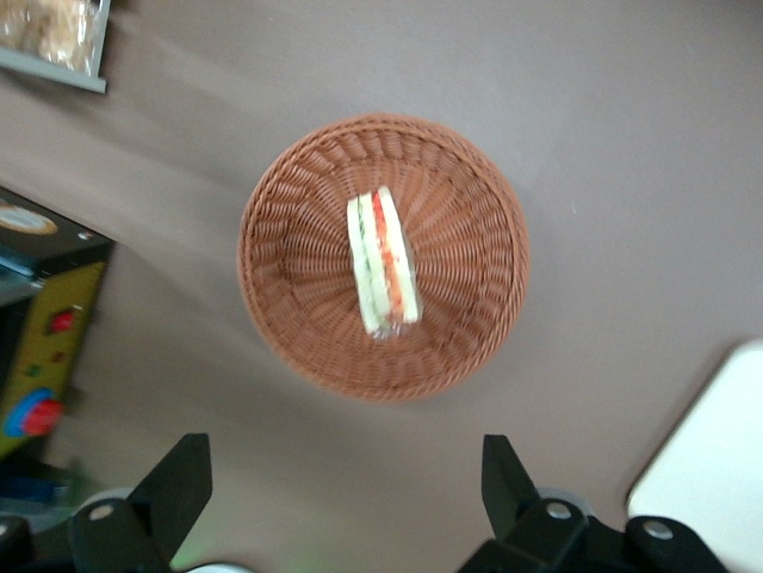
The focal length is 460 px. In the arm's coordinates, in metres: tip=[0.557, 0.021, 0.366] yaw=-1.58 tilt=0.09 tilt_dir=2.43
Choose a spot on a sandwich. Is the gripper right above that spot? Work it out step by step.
Sandwich: at (384, 262)
Where the gripper would land: (385, 284)
Offset right in the picture ≈ -0.001 m
Offset up in the picture ≈ 0.017 m
Picture right, in the arm's axes = (cos(yaw), sin(yaw)) = (cos(-1.58), sin(-1.58)) = (-0.009, -1.000)
Picture up, in the arm's axes = (-sin(yaw), cos(yaw)) = (1.000, -0.009)
Move = offset right × picture right + offset up × picture up = -0.001 × (-0.009, -1.000) + 0.017 × (1.000, -0.009) = (0.017, 0.001) m
New position = tip + move = (0.557, 0.021) + (0.017, 0.001) = (0.574, 0.022) m
Distance to move = √(0.017² + 0.001²) = 0.017 m
Lined up (within 0.02 m)? 0.017 < 0.02, so yes
